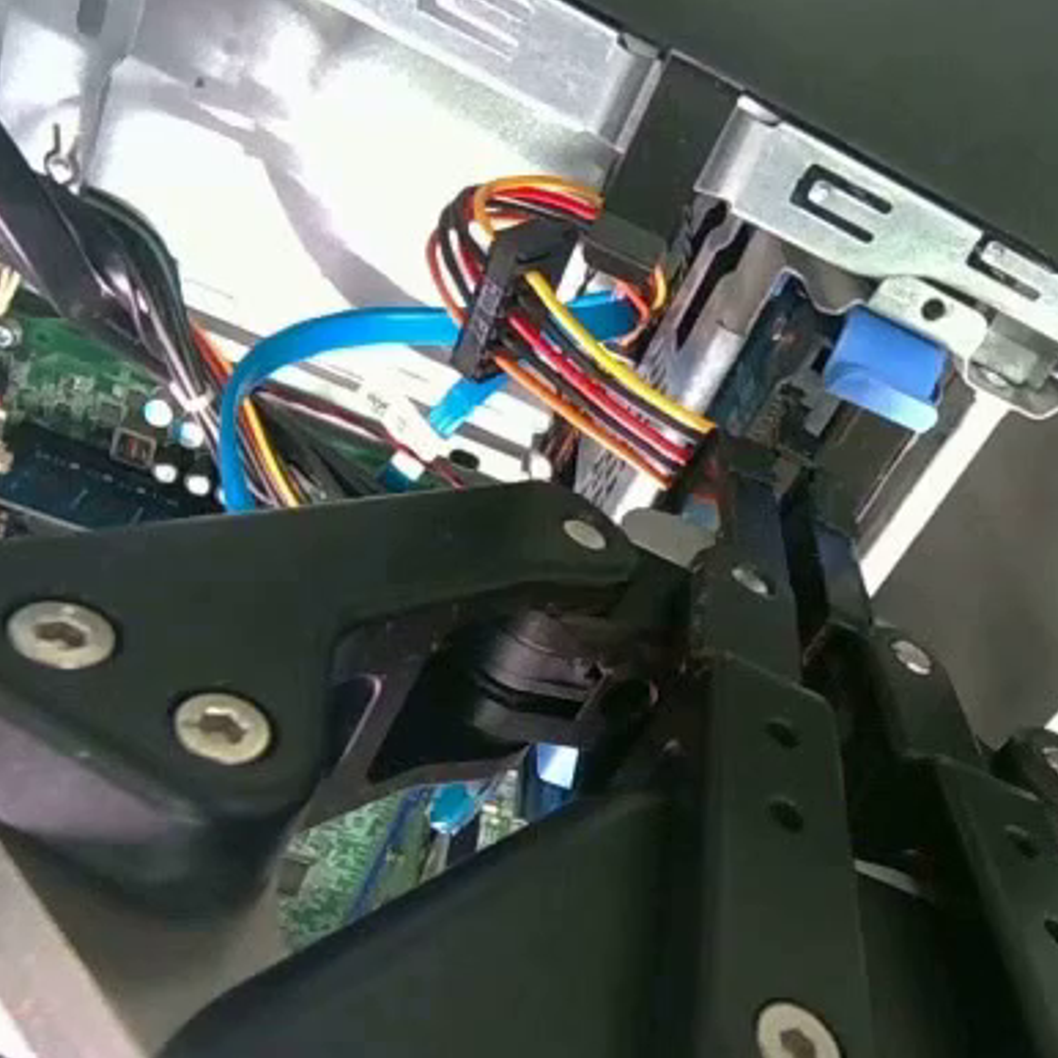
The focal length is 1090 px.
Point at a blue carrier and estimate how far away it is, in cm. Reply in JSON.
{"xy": [883, 371], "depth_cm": 15.3}
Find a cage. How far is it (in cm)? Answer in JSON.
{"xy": [996, 278], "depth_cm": 13.6}
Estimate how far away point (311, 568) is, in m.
0.086
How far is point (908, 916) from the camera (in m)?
0.089
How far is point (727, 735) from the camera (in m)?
0.087
